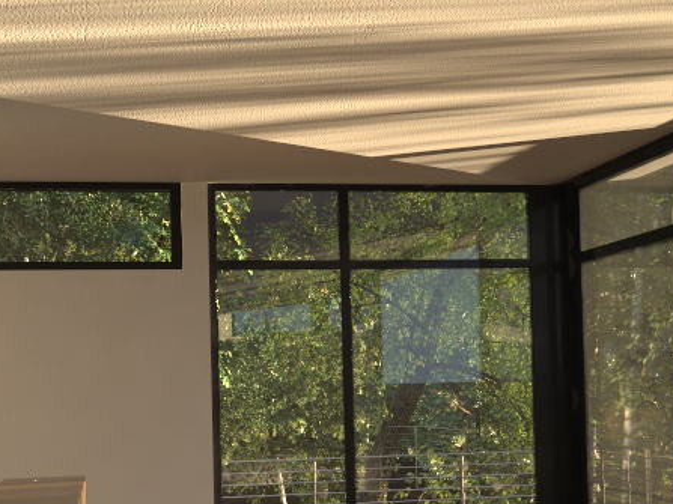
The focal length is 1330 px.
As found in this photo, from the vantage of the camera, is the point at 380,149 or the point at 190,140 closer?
the point at 190,140

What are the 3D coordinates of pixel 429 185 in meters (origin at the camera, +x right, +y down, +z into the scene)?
(0.56, -0.39, 7.99)

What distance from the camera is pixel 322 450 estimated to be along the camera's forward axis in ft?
25.4

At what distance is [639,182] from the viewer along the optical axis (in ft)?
22.7

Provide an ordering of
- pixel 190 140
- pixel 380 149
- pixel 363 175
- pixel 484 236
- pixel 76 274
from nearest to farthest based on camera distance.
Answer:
1. pixel 190 140
2. pixel 380 149
3. pixel 363 175
4. pixel 76 274
5. pixel 484 236

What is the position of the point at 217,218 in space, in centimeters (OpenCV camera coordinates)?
(-69, -19, 777)

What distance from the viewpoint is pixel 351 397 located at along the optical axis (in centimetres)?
778

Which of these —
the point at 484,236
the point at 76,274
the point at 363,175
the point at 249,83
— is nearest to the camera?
the point at 249,83

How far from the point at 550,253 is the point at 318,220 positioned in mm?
1435

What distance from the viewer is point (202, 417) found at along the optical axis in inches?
297

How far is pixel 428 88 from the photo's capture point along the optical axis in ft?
13.7

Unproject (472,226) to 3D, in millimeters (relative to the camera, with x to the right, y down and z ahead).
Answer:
(819, -153, 8019)

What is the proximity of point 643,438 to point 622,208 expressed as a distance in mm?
1250

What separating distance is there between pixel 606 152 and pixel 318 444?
2381 millimetres

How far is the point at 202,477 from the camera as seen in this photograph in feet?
24.6

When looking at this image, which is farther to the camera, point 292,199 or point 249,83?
point 292,199

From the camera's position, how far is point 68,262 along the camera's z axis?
24.9 ft

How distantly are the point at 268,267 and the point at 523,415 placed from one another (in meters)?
1.77

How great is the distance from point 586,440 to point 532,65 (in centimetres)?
404

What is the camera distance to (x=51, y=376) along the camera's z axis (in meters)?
7.42

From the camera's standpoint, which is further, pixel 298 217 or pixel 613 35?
pixel 298 217

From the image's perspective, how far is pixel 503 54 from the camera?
3857mm

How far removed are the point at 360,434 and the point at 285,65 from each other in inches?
179
